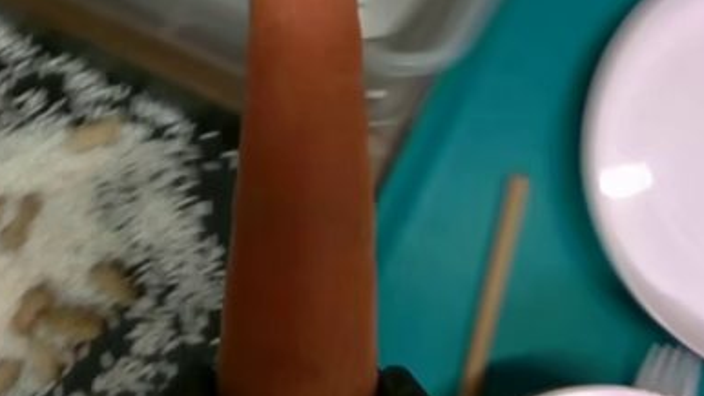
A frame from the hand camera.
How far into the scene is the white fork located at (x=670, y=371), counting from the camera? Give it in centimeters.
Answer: 25.0 cm from the camera.
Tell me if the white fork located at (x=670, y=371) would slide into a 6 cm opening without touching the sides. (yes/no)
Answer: Yes
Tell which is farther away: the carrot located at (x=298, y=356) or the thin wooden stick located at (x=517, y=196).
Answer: That's the thin wooden stick.
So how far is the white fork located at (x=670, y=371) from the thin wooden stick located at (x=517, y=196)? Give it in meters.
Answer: approx 0.097 m
